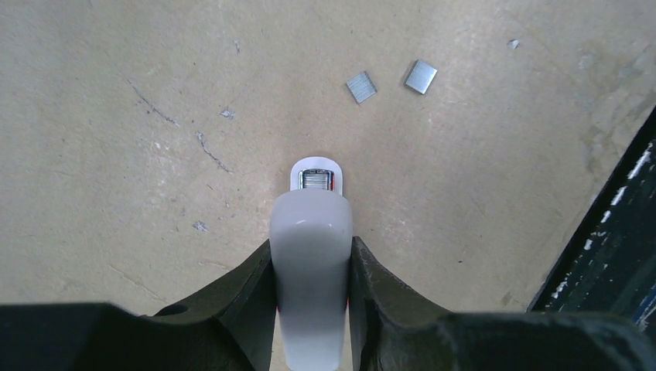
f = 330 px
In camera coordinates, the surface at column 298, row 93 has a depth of 19 cm.
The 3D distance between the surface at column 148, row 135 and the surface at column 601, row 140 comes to 27 cm.
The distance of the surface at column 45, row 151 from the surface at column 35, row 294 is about 9 cm.
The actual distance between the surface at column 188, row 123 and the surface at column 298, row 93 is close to 6 cm.
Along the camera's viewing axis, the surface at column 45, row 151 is 19 cm out.
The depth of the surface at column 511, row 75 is 19 cm.
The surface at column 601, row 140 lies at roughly 20 cm from the camera.
